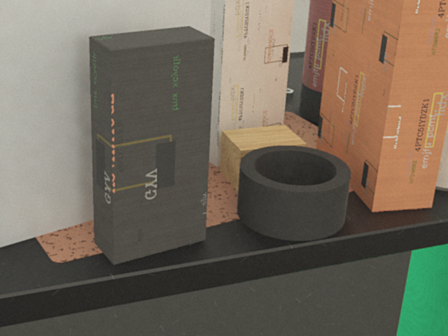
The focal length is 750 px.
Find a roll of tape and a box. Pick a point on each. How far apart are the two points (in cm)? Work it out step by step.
Roll of tape: pixel (292, 202), depth ≈ 64.5 cm
Box: pixel (150, 139), depth ≈ 58.1 cm
Offset across the image ≈ 12.7 cm
Depth offset = 64.5 - 58.1 = 6.4 cm
Distance = sqrt(offset across the image^2 + depth offset^2) = sqrt(12.7^2 + 6.4^2) = 14.2 cm
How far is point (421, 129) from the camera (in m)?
0.690
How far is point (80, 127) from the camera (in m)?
0.632
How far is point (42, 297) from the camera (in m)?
0.579
